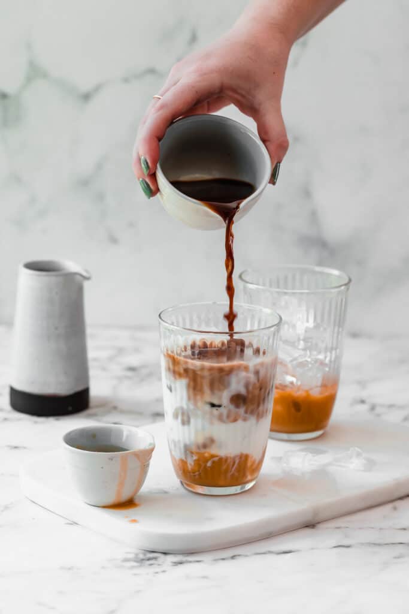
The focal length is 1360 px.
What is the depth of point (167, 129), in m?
0.919
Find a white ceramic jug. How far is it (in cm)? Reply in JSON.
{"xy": [50, 340], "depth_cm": 106.6}
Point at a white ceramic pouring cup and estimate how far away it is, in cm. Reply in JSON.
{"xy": [209, 161], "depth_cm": 94.1}
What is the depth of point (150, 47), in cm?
127.2
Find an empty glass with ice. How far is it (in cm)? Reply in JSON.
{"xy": [303, 342], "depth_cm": 100.6}
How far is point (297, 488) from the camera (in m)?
0.908
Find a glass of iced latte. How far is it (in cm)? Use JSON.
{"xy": [218, 393], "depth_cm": 88.1}
